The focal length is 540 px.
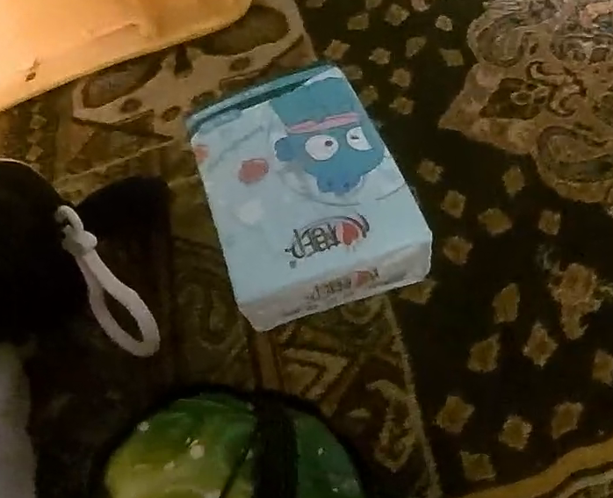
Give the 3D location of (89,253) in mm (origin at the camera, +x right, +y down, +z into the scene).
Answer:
(-59, 0, 140)

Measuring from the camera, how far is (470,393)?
0.137m

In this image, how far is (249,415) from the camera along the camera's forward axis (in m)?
0.093

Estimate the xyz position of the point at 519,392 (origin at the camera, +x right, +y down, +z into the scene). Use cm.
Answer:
(5.9, 3.6, 13.5)

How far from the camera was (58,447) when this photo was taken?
14.5 centimetres

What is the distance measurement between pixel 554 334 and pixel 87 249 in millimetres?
132

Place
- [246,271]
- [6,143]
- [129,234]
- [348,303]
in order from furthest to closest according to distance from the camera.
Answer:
[6,143], [129,234], [348,303], [246,271]

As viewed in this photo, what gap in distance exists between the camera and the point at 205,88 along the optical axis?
0.204 metres

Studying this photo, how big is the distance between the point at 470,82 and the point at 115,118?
0.137m

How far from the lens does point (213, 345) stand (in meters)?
0.153

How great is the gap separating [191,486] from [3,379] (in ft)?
0.277

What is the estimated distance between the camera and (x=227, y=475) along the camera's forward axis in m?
0.082

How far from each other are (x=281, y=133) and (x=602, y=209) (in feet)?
0.340

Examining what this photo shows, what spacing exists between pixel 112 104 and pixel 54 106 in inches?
1.23

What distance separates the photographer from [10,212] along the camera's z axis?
125mm

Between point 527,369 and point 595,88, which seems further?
point 595,88

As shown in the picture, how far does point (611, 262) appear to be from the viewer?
0.488 feet

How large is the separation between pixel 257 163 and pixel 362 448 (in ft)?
0.265

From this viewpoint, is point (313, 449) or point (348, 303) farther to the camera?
point (348, 303)

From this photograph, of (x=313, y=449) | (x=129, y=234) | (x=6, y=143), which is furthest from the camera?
(x=6, y=143)

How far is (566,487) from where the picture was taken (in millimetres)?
121

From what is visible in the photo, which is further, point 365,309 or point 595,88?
point 595,88

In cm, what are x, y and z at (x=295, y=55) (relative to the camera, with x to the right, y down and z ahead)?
(-0.2, -7.7, 20.5)
